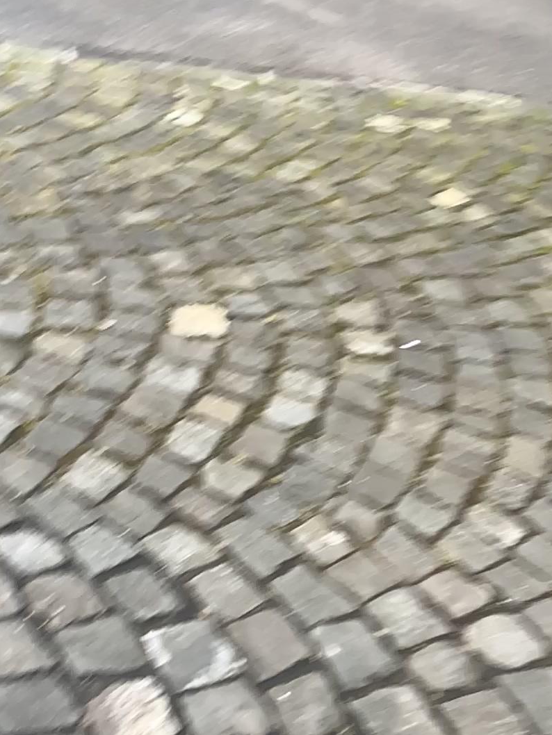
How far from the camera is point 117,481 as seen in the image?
62.8 inches

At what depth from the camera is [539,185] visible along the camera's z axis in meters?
2.98

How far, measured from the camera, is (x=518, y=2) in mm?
4641

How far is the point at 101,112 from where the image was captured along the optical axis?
288 cm

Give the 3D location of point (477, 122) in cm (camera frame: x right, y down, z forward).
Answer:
(59, -72, 337)

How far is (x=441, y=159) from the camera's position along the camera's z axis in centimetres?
302

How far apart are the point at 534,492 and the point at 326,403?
0.37 metres

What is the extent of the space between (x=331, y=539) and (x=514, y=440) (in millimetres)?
465

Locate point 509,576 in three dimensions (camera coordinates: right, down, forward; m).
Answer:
(0.33, 0.30, 1.57)

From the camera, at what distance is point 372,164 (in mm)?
2883

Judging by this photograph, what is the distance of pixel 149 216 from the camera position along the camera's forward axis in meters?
2.38

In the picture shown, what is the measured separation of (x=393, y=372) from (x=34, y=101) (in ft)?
4.52

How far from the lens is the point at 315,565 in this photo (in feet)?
4.98

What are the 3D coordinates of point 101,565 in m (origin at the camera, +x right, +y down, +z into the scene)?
(-0.23, 0.26, 1.44)

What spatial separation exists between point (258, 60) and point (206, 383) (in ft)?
6.18

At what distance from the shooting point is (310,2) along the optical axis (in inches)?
159
